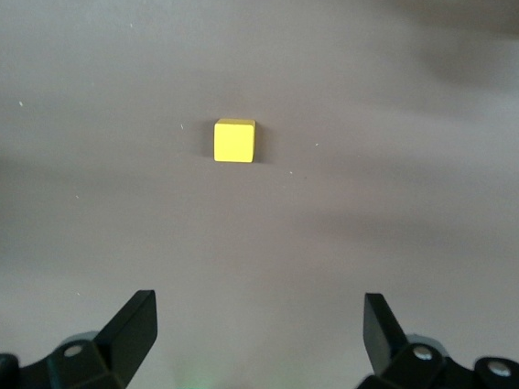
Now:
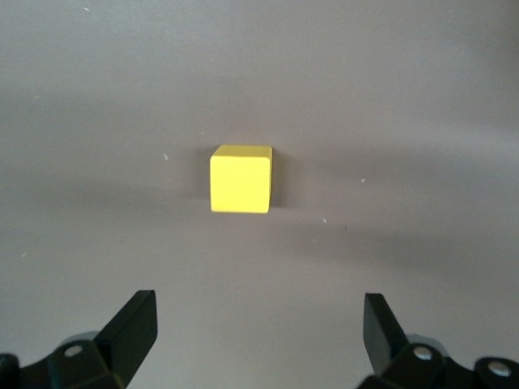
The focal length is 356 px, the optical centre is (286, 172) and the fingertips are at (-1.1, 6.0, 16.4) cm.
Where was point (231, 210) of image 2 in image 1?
[227, 160]
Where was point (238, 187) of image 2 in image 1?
[233, 144]
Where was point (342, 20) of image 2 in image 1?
[301, 35]
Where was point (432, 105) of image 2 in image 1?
[363, 94]
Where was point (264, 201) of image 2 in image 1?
[249, 153]
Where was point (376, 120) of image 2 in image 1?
[326, 103]
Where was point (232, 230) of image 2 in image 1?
[228, 177]
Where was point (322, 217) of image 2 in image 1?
[290, 170]
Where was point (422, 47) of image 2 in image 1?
[355, 55]
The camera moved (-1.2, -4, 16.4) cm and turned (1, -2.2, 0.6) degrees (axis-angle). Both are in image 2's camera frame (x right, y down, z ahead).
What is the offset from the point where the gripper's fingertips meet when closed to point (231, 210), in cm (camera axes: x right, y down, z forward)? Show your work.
Same point in image 1: (227, 160)
Lens distortion: small
Without the rotation = (227, 160) rotated by (-1, 2.2, -0.6) degrees = (241, 167)
Shift in y = 167 - 210 = -43 px
Pixels from centre = 167 - 172 = -5 px
Depth = (focal length * move down - pixels from centre * move ahead) / shift = (356 * (-4) - (-5) * 16.4) / (-43) = (-1424 - (-82)) / (-43) = -1342 / (-43) = 31.2 cm
Right of the camera = (x - centre x) * depth / focal length = (231 - 286) * 31.2 / 356 = -4.8 cm
Down from the camera = (y - centre y) * depth / focal length = (210 - 172) * 31.2 / 356 = 3.3 cm
Offset = (right, down, depth) - fingertips = (-4.8, 3.3, 31.2) - (-1.1, 6.0, 16.4) = (-3.7, -2.7, 14.8) cm
Is that point where the fingertips would close? no
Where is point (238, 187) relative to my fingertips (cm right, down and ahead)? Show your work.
Same point in image 1: (233, 144)
Lens distortion: small
Without the rotation = (233, 144) rotated by (-1, 2.2, -0.6) degrees = (247, 151)
Shift in y = 151 - 187 = -36 px
Pixels from centre = 151 - 172 = -21 px
Depth = (focal length * move down - pixels from centre * move ahead) / shift = (356 * (-4) - (-21) * 16.4) / (-36) = (-1424 - (-344.4)) / (-36) = -1079.6 / (-36) = 30.0 cm
Right of the camera = (x - centre x) * depth / focal length = (238 - 286) * 30.0 / 356 = -4.0 cm
Down from the camera = (y - centre y) * depth / focal length = (187 - 172) * 30.0 / 356 = 1.3 cm
Offset = (right, down, depth) - fingertips = (-4.0, 1.3, 30.0) - (-1.1, 6.0, 16.4) = (-2.9, -4.7, 13.6) cm
Is that point where the fingertips would close? no
